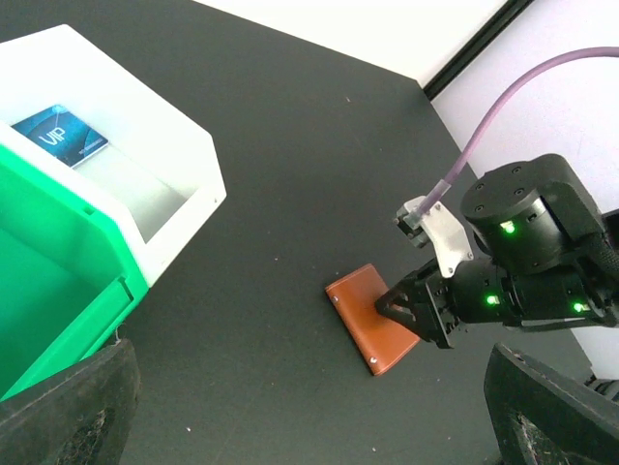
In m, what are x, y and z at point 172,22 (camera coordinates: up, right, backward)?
(0.283, -0.183, -0.502)

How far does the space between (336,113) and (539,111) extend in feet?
1.505

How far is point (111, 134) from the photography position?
34.5cm

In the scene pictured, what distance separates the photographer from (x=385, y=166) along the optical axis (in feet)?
2.010

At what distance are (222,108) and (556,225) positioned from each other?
1.244 ft

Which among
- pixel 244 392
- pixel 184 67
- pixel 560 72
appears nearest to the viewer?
pixel 244 392

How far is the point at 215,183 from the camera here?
342 mm

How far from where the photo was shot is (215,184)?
34.3cm

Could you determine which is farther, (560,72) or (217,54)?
(560,72)

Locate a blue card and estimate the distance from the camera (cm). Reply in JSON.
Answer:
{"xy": [61, 139], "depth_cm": 31.9}

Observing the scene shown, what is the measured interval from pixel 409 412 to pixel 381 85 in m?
0.617

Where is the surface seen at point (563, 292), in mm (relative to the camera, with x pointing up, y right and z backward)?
(-40, 179, -265)

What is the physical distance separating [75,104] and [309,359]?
1.027ft

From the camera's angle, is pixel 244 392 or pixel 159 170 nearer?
pixel 244 392

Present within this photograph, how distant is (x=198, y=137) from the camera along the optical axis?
32.0cm

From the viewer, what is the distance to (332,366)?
0.366 meters

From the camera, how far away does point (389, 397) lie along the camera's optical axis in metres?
0.384

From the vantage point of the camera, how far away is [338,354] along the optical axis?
0.377 meters
